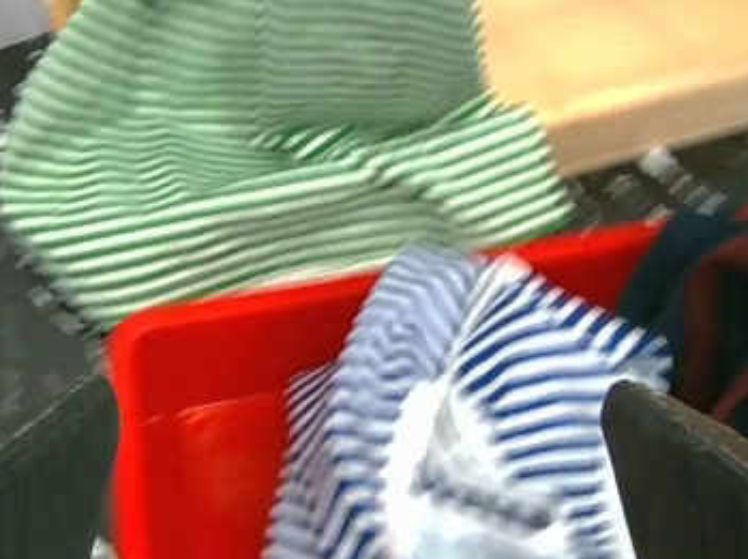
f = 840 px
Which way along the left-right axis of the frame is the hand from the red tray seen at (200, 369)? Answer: right
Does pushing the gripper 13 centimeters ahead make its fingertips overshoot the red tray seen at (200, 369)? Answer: no
